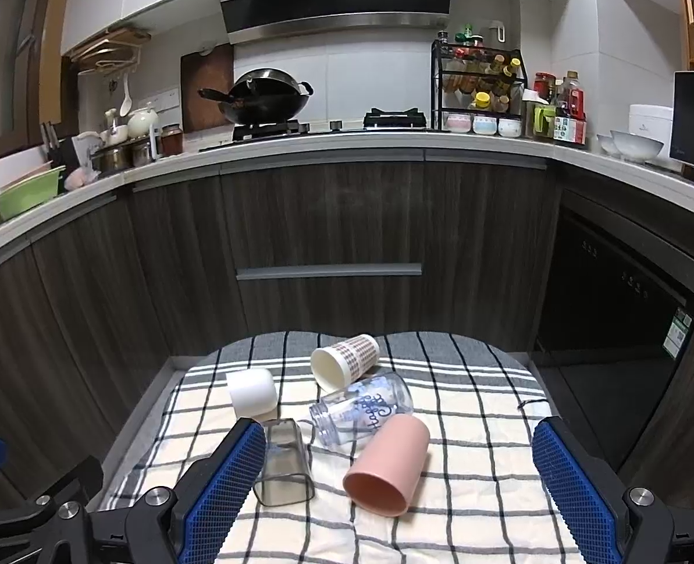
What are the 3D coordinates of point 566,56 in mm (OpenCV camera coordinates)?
(760, -877, 950)

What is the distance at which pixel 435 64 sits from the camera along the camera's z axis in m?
1.242

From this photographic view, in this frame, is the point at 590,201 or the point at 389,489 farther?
the point at 590,201

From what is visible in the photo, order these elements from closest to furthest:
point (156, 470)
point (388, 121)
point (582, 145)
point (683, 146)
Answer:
point (156, 470) < point (683, 146) < point (582, 145) < point (388, 121)

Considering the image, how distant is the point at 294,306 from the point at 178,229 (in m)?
0.477

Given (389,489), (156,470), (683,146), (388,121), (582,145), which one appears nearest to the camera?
(389,489)

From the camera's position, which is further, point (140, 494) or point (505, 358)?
point (505, 358)

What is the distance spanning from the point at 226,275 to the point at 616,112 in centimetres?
140.0

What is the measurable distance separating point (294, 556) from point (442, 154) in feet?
3.139

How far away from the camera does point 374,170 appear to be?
38.16 inches

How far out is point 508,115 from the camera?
1123 millimetres

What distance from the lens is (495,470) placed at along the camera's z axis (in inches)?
14.27

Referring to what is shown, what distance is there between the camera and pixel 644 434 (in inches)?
18.47

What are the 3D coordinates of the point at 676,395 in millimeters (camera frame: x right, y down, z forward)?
(559, 180, 393)

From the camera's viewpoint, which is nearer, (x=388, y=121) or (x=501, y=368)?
(x=501, y=368)

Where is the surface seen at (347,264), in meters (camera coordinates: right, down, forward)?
(0.000, -0.053, 1.101)

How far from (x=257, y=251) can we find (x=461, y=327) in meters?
0.712

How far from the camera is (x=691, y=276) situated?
14.87 inches

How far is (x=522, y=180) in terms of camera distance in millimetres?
921

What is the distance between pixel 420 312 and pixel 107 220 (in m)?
1.088

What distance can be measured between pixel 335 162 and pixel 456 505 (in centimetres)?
88.0

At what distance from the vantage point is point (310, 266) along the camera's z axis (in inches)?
43.94

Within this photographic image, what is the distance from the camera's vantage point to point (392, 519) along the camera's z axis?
32.5 centimetres
